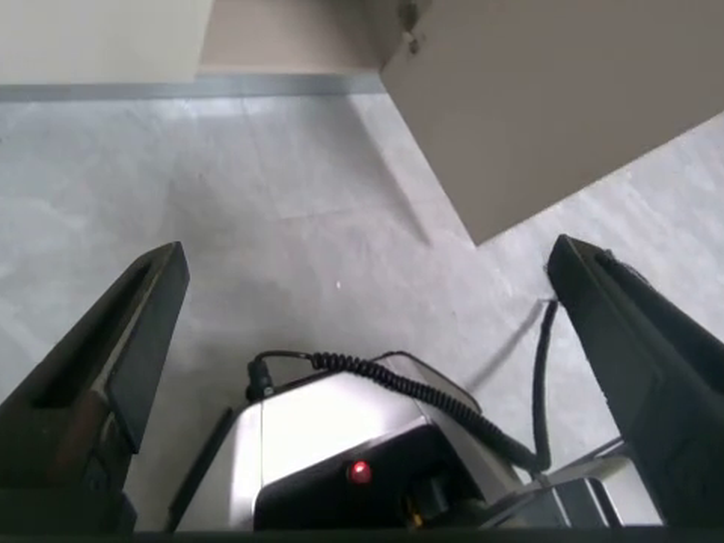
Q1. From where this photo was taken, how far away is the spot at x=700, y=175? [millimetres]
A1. I'd estimate 1662mm.

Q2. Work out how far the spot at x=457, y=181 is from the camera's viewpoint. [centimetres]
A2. Roughly 90.4cm.

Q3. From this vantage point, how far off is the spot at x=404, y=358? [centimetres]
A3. 64.2cm, roughly.

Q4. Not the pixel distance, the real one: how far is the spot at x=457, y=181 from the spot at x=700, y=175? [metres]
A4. Straight line: 1.215m.

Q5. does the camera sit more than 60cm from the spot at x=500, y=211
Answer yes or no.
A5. Yes

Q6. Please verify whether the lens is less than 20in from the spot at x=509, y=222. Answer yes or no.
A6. No

